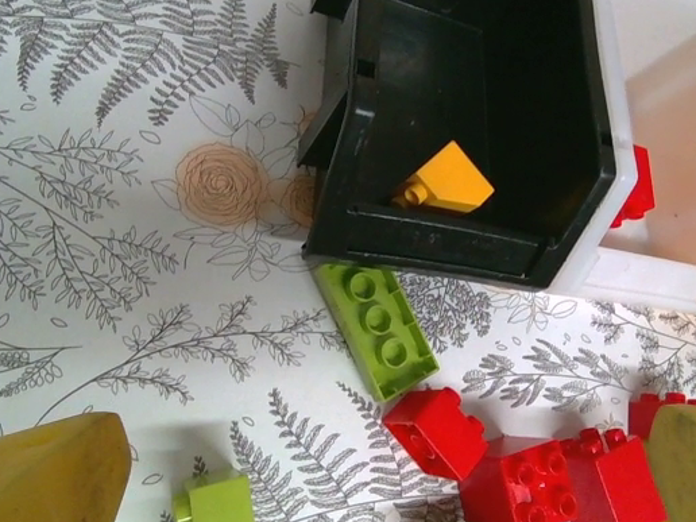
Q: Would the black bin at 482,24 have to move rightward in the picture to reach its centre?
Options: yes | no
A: no
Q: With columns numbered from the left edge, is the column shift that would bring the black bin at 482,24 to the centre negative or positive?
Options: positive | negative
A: negative
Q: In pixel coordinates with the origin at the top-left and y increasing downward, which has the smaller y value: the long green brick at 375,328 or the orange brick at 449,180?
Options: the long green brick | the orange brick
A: the orange brick
